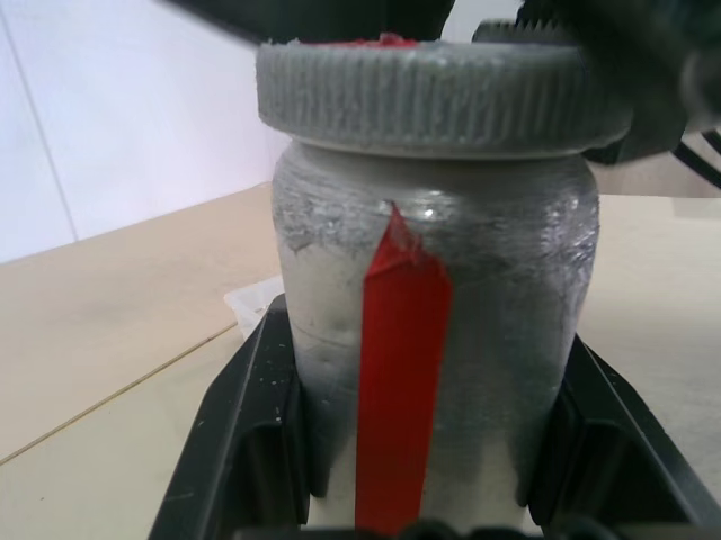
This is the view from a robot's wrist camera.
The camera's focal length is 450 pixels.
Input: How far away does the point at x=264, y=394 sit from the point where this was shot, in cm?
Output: 6.1
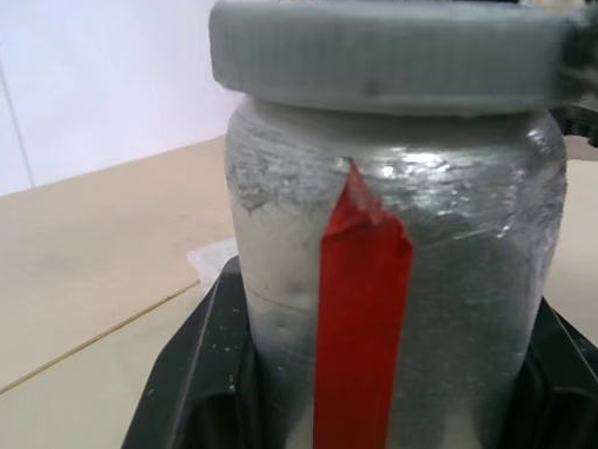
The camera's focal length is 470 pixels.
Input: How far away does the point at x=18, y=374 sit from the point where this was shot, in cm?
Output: 23.3
